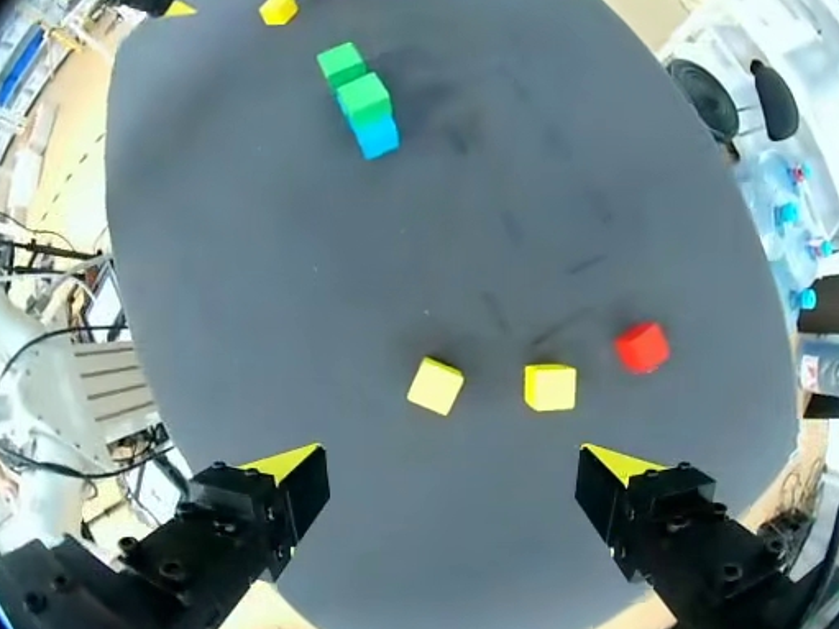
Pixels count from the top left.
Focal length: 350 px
Suppose the green cube at (365,102) is moved to where the red cube at (642,347) now sits. Which way does it go in the image, right or left? right
Looking from the camera, on which side of the red cube at (642,347) would you find the yellow cube at (439,381), right or left? left
Cutting away the image from the top down, is the green cube at (365,102) gone before the yellow cube at (439,381)? yes
